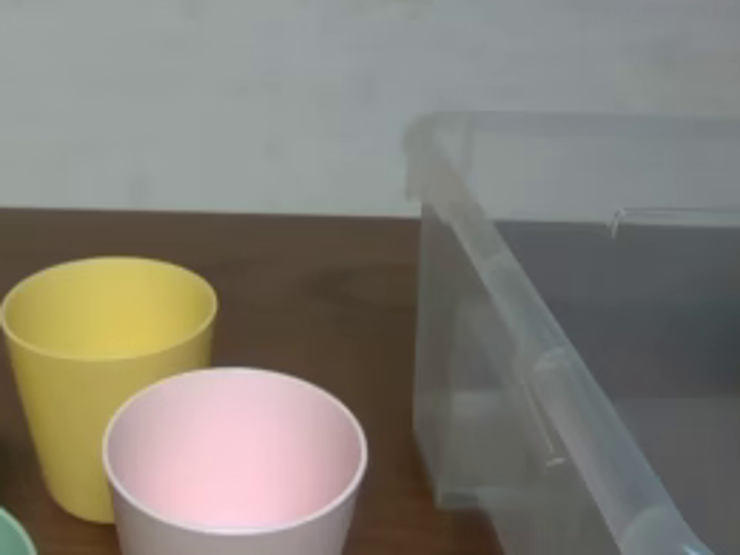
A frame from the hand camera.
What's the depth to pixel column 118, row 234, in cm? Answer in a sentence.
The camera is separated from pixel column 118, row 234 by 56.1 cm.
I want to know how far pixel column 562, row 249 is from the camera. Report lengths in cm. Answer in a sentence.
From the lens, pixel column 562, row 249 is about 40.2 cm away.
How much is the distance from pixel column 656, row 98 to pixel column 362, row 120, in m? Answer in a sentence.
The segment joining pixel column 656, row 98 and pixel column 362, row 120 has a length of 0.178 m.
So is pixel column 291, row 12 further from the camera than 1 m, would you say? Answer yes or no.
no
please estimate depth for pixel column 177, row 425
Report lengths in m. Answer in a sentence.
Looking through the camera, pixel column 177, row 425 is about 0.289 m away.
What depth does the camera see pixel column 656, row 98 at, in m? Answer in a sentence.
The camera sees pixel column 656, row 98 at a depth of 0.596 m.
